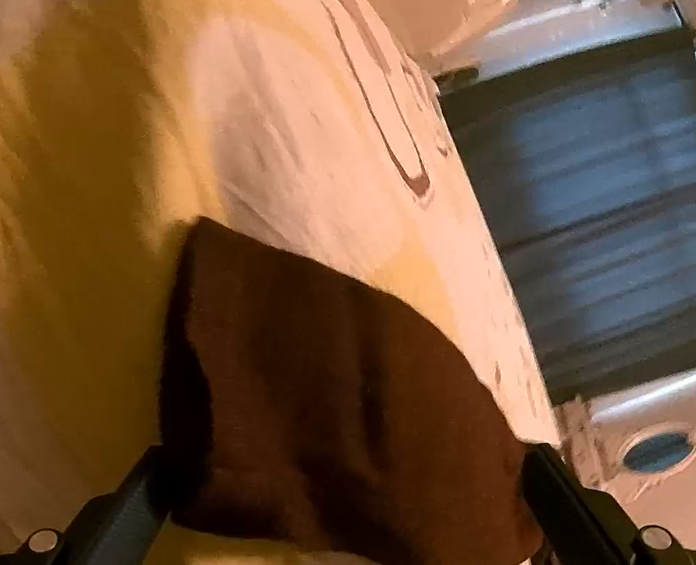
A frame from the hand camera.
Question: depth of point 653,229
Options: 1.3 m | 2.7 m
Answer: 2.7 m

Question: Estimate how far point 653,229 lies from point 638,375 in the physical scene.
Options: 2.6 m | 1.3 m
Answer: 1.3 m

Question: depth of point 261,490
A rough figure will do.
Answer: 0.1 m.

Question: Depth check: which is nearer the camera, point 93,188 or point 621,340?
Options: point 621,340 | point 93,188
Answer: point 93,188

Question: Checking: how far is point 490,171 from my camera right now?
Options: 5.6 m | 1.5 m | 0.8 m | 2.9 m
Answer: 2.9 m

